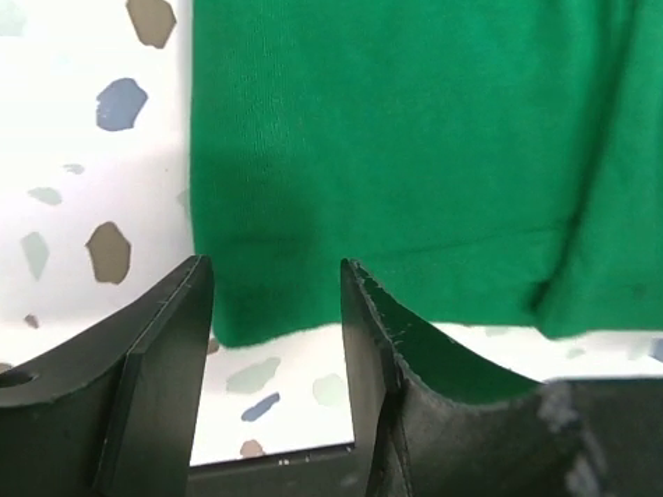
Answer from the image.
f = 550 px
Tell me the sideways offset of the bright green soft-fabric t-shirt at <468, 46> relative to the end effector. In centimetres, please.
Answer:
Taken left-right from the claw, the bright green soft-fabric t-shirt at <468, 46> is located 5.7 cm right.
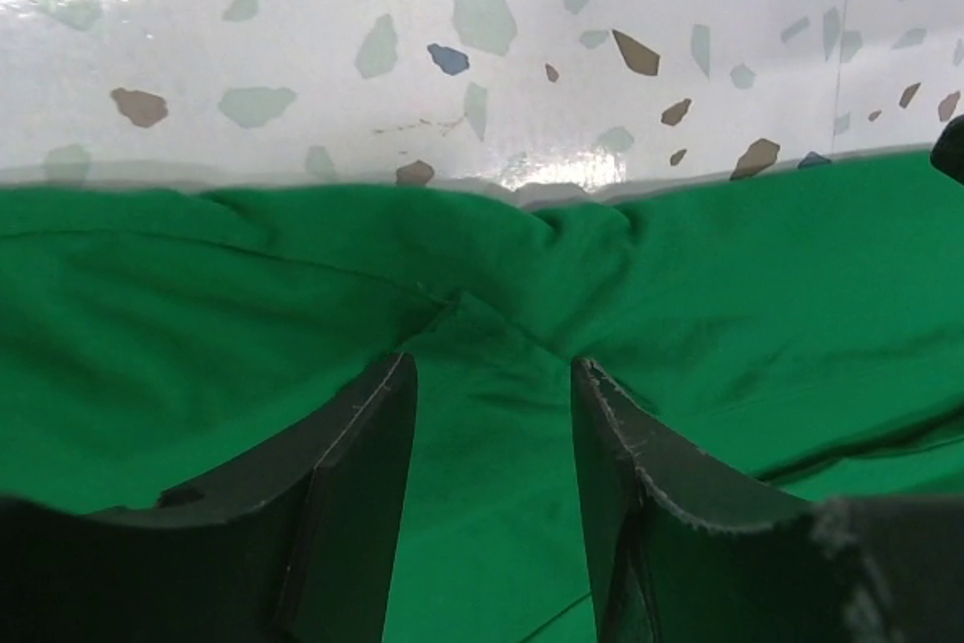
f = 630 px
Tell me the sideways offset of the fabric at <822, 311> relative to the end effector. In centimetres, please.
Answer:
Taken left-right from the claw, the fabric at <822, 311> is located 11.8 cm right.
